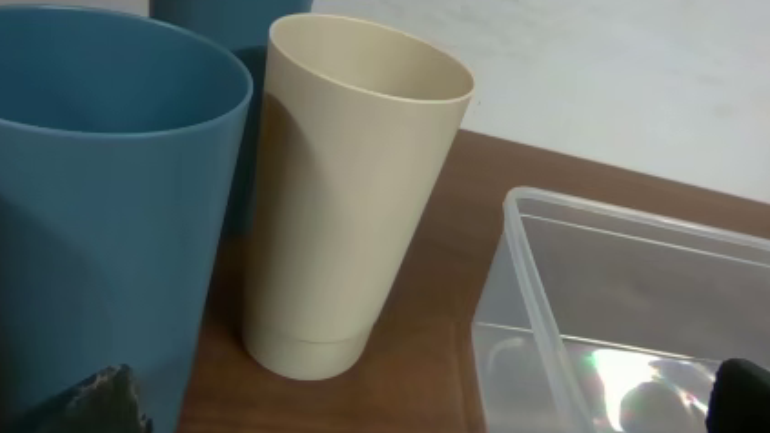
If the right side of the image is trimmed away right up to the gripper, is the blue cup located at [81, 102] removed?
No

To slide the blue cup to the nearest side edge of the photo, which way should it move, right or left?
Left

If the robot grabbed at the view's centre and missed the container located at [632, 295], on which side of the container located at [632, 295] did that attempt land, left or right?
Left

